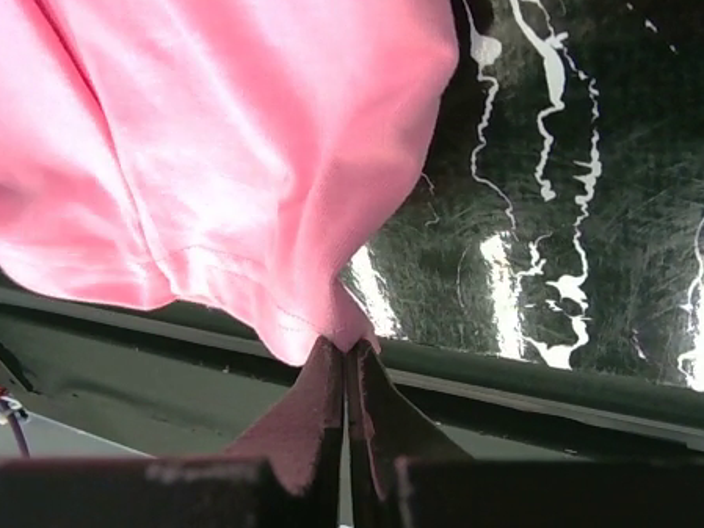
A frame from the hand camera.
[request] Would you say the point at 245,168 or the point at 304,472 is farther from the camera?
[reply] The point at 245,168.
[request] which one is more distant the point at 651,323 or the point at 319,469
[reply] The point at 651,323.
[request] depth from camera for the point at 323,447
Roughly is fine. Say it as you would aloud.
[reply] Eight centimetres.
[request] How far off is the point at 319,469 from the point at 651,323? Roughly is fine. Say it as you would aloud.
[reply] Twelve centimetres.
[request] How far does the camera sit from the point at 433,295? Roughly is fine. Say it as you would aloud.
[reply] Nineteen centimetres.
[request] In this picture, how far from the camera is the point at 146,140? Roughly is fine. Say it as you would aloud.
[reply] Nineteen centimetres.
